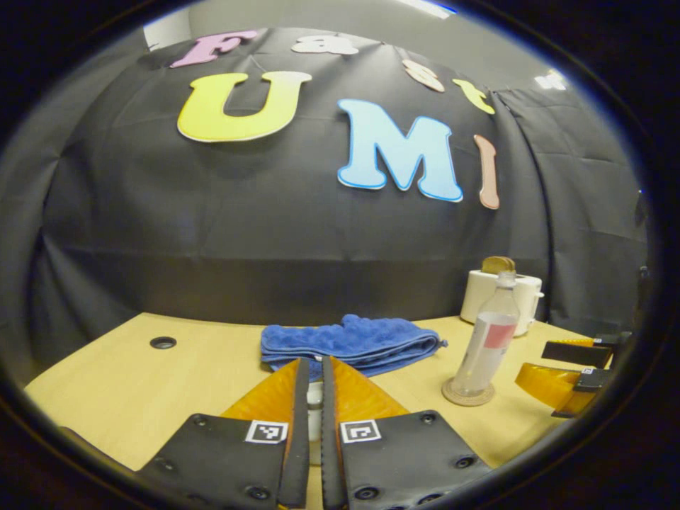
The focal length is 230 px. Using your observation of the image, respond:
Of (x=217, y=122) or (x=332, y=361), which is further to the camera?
(x=217, y=122)

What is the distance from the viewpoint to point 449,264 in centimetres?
58.9

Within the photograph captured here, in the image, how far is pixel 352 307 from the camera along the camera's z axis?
543 millimetres

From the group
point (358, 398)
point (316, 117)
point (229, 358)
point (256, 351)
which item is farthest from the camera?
point (316, 117)

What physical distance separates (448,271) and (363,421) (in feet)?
1.989

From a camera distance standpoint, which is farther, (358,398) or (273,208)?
(273,208)

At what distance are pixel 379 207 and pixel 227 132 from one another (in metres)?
0.421

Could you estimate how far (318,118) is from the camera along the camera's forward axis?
493mm

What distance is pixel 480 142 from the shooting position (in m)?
0.582

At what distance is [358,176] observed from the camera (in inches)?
20.21

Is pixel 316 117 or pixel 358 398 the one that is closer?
pixel 358 398

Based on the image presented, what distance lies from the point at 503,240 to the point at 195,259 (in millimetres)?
910

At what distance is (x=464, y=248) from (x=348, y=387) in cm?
61.8

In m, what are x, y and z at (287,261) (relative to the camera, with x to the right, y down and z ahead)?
(-0.115, 0.015, 0.486)

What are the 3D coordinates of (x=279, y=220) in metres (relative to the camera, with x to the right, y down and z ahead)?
(-0.131, -0.086, 0.477)

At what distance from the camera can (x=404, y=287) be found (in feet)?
1.857

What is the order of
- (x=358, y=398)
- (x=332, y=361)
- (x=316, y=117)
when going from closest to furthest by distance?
(x=358, y=398)
(x=332, y=361)
(x=316, y=117)

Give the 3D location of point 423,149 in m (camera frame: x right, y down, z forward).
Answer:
(0.240, -0.329, 0.540)

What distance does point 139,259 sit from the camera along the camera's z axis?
1.267ft

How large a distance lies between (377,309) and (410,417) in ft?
1.667

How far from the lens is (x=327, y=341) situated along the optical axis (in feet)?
1.272

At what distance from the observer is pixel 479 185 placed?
58.7 centimetres

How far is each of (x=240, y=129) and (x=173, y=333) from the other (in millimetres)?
555
